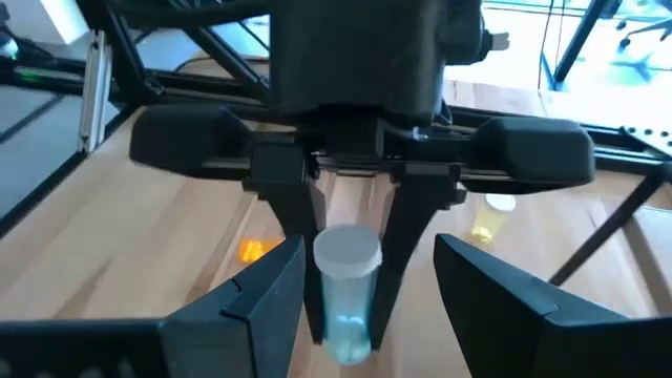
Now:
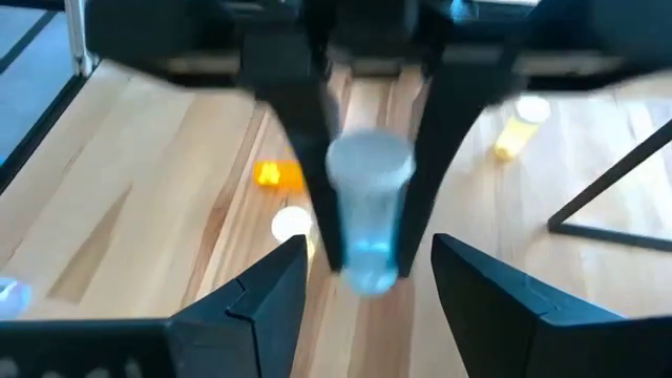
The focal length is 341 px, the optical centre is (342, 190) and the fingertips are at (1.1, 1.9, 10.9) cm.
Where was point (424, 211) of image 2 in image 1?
[393, 289]
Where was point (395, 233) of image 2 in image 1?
[368, 310]
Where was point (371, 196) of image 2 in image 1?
[348, 279]
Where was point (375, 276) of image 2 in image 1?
[351, 347]
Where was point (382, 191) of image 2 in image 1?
[357, 276]
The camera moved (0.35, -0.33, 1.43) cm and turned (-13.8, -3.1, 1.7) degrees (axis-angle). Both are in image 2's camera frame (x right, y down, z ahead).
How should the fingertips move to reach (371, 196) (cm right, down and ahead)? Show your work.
Match in image 1: (348, 279)
Lens distortion: small
Without the rotation = (348, 279) rotated by (13.8, 3.1, -1.7) degrees = (367, 195)
Disparity in x = 367 − 371 = -4 px, too small to triangulate
Estimated depth ≈ 10.5 cm
Right of the camera = (x − centre x) × depth ÷ focal length = (371 − 342) × 10.5 ÷ 341 = 0.9 cm
Down from the camera = (y − centre y) × depth ÷ focal length = (196 − 190) × 10.5 ÷ 341 = 0.2 cm
Offset = (right, down, depth) − fingertips = (0.9, 0.2, 10.5) − (1.1, 1.9, 10.9) = (-0.2, -1.7, -0.4) cm
Between the fingers? maybe
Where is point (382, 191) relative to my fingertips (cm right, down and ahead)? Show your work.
Match in image 1: (357, 276)
Lens distortion: small
Without the rotation = (357, 276) rotated by (13.8, 3.1, -1.7) degrees = (376, 192)
Disparity in x = 376 − 382 = -6 px, too small to triangulate
Estimated depth ≈ 10.3 cm
Right of the camera = (x − centre x) × depth ÷ focal length = (382 − 342) × 10.3 ÷ 341 = 1.2 cm
Down from the camera = (y − centre y) × depth ÷ focal length = (191 − 190) × 10.3 ÷ 341 = 0.0 cm
Offset = (right, down, depth) − fingertips = (1.2, 0.0, 10.3) − (1.1, 1.9, 10.9) = (0.1, -1.9, -0.6) cm
Between the fingers? no
